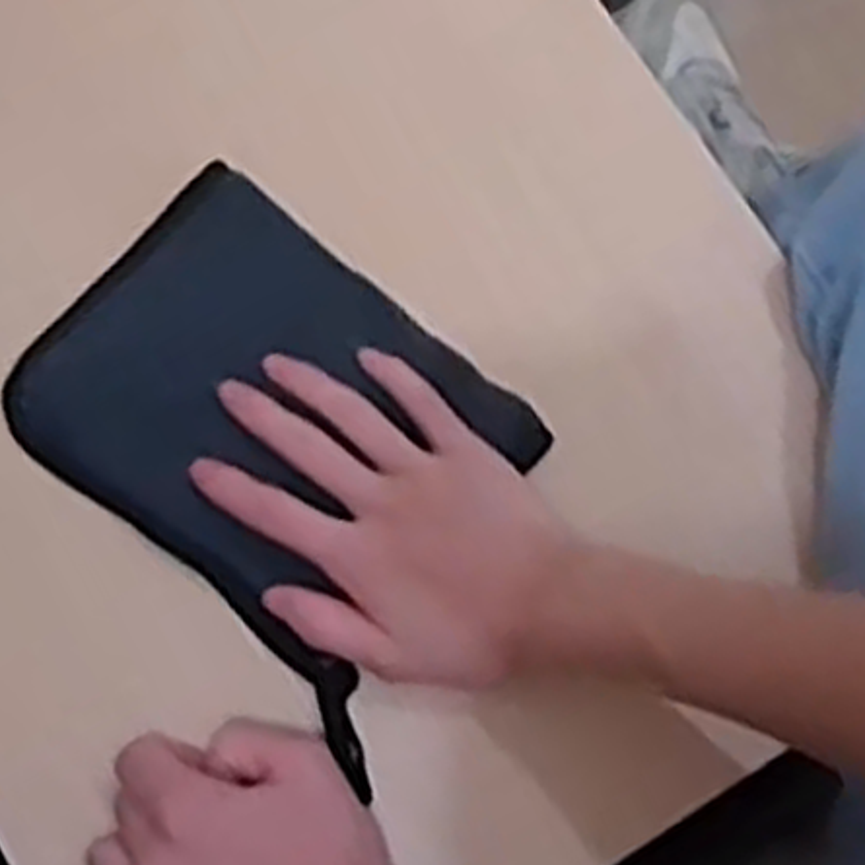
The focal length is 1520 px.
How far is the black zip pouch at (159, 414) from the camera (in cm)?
63.1
